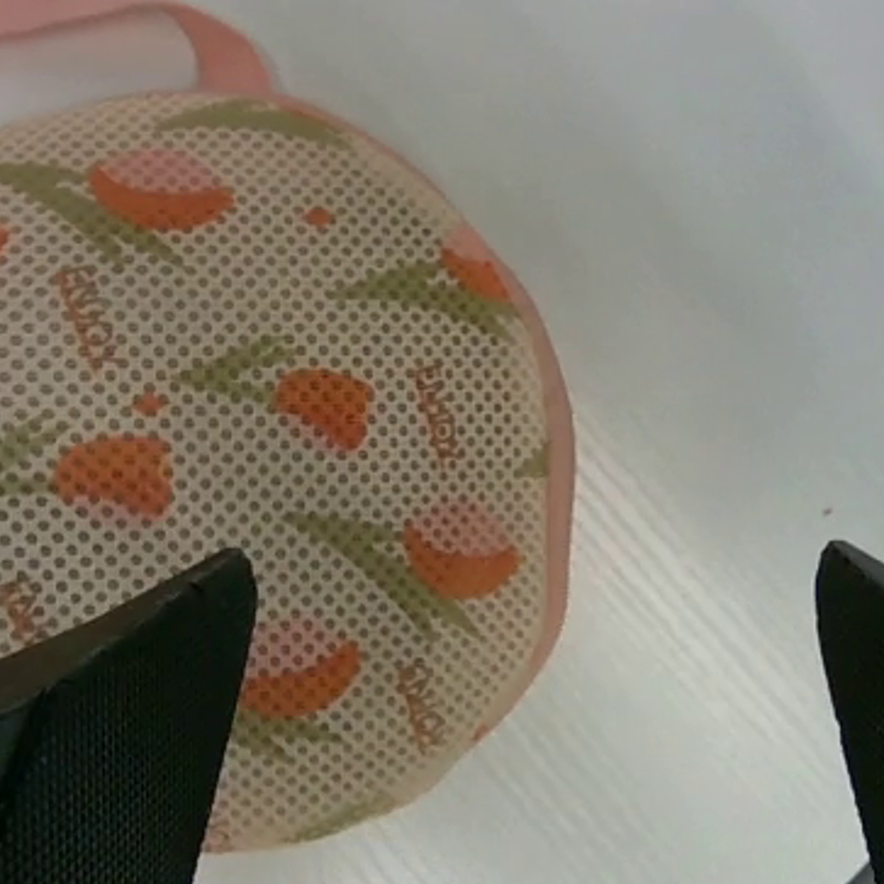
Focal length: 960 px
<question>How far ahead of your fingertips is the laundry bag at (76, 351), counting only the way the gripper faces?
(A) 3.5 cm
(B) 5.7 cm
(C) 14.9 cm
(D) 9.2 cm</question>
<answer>B</answer>
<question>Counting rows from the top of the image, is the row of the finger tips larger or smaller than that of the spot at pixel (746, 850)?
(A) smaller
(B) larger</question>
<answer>A</answer>
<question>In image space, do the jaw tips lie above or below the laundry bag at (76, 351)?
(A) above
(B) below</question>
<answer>B</answer>
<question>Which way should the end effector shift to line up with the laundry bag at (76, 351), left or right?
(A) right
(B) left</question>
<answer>B</answer>
